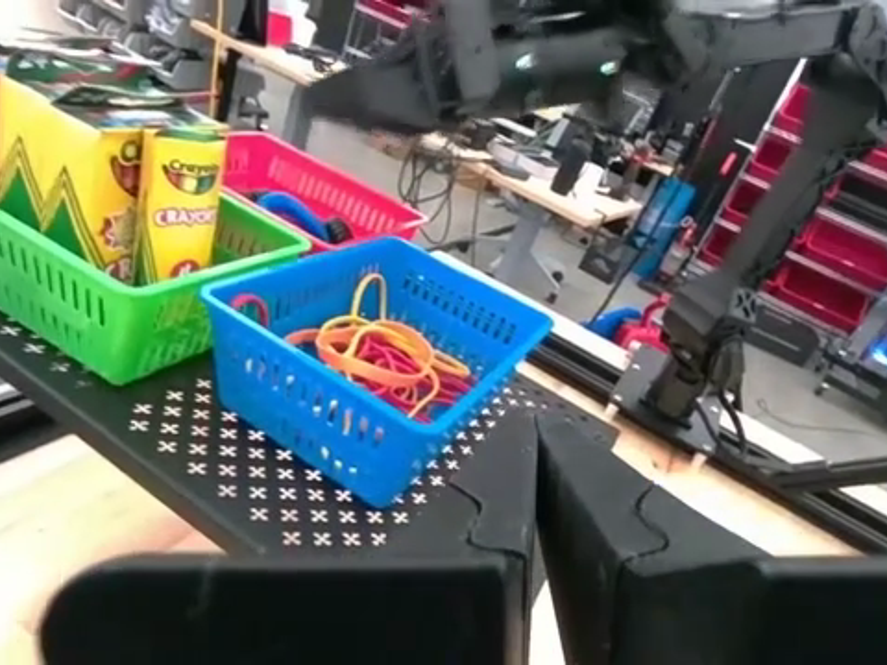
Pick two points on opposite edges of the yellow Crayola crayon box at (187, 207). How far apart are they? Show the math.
Real span ≈ 3.3 cm
Edge pixels: (138, 203), (217, 210)
Apparent span = √((217 - 138)² + (210 - 203)²) = 79 px
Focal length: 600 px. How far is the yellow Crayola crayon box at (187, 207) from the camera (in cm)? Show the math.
Distance = focal length · real span / apparent span = 600 · 3.3 / 79 = 25.1 cm
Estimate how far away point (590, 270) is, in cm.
190.9
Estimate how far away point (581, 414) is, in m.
0.375
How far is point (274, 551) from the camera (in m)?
0.212
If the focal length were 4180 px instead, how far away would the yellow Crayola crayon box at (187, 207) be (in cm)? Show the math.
Distance = focal length · real span / apparent span = 4180 · 3.3 / 79 = 174.6 cm
